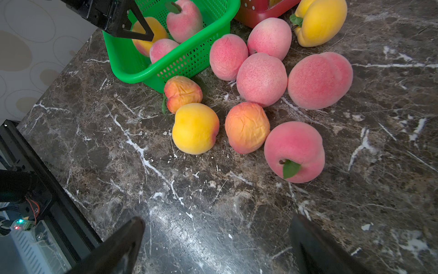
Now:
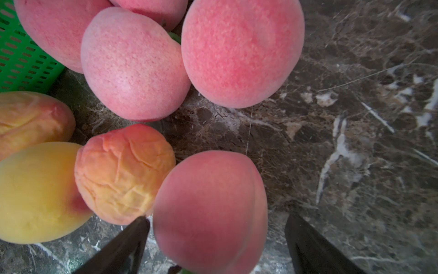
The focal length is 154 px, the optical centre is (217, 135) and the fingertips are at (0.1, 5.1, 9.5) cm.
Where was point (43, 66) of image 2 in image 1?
[191, 67]
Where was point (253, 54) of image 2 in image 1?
[332, 81]
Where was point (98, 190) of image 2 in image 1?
[248, 121]
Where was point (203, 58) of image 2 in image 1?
[309, 79]
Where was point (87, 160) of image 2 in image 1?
[246, 108]
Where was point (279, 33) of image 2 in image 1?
[343, 77]
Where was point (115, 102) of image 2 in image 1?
[256, 90]
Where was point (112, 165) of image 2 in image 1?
[257, 113]
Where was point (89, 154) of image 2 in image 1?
[246, 106]
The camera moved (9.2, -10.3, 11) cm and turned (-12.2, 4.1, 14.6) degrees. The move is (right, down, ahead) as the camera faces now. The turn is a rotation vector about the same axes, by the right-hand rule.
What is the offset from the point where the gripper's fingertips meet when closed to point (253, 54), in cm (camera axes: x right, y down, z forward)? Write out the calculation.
Match in image 1: (332, 81)
Lens distortion: small
With the camera's turn undone = (332, 81) rotated by (12.2, -4.1, -14.6) degrees = (306, 15)
Parallax in x = 306 − 253 = 53 px
Pixels from centre = 306 − 217 = 89 px
Depth = (focal length × move right − pixels from centre × move ahead) / parallax = (154 × 9.2 − 89 × 11) / 53 = (1416.8 − 979) / 53 = 437.8 / 53 = 8.3 cm
Right of the camera ≈ 1.9 cm
Down from the camera ≈ -4.1 cm
Offset = (right, down, depth) − fingertips = (1.9, -4.1, 8.3) − (0.1, 5.1, 9.5) = (1.8, -9.2, -1.2) cm
Between the fingers? no
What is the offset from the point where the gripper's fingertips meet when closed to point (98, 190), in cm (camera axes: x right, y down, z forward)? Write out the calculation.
Match in image 1: (248, 121)
Lens distortion: small
With the camera's turn undone = (248, 121) rotated by (12.2, -4.1, -14.6) degrees = (229, 81)
Parallax in x = 229 − 98 = 131 px
Pixels from centre = 229 − 217 = 12 px
Depth = (focal length × move right − pixels from centre × move ahead) / parallax = (154 × 9.2 − 12 × 11) / 131 = (1416.8 − 132) / 131 = 1284.8 / 131 = 9.8 cm
Right of the camera ≈ -7.7 cm
Down from the camera ≈ 3.3 cm
Offset = (right, down, depth) − fingertips = (-7.7, 3.3, 9.8) − (0.1, 5.1, 9.5) = (-7.8, -1.8, 0.3) cm
Between the fingers? no
